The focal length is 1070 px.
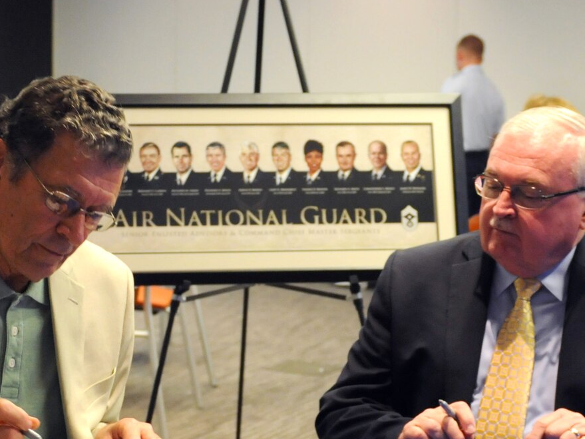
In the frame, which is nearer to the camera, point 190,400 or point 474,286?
point 474,286

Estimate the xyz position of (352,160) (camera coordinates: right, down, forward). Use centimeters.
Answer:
(18, -18, 323)

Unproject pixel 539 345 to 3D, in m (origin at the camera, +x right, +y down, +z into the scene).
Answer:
(0.49, 0.25, 2.11)

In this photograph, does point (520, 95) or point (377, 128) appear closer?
point (377, 128)

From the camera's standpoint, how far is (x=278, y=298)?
8.67 metres

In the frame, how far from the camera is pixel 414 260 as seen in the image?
222 centimetres

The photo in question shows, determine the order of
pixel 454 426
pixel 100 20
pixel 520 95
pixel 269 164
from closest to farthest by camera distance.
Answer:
pixel 454 426
pixel 269 164
pixel 520 95
pixel 100 20

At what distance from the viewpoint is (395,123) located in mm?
3257

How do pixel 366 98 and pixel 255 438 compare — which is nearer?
pixel 366 98

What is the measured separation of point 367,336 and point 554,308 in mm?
376

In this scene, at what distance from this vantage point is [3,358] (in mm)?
1666

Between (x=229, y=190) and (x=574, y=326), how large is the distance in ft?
4.40

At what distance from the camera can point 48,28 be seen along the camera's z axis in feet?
36.9

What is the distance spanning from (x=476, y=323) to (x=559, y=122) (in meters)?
0.43

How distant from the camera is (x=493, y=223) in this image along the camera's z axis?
6.90 ft

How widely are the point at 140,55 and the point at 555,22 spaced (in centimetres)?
417

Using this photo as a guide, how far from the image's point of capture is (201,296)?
123 inches

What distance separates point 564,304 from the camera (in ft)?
6.96

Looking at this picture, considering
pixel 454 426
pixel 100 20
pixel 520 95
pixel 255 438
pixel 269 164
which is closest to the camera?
pixel 454 426

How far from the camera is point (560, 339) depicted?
82.5 inches

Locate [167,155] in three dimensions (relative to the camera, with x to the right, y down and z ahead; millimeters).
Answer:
(-369, -187, 3142)

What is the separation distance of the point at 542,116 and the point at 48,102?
103cm

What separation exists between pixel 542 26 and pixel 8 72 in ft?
17.0
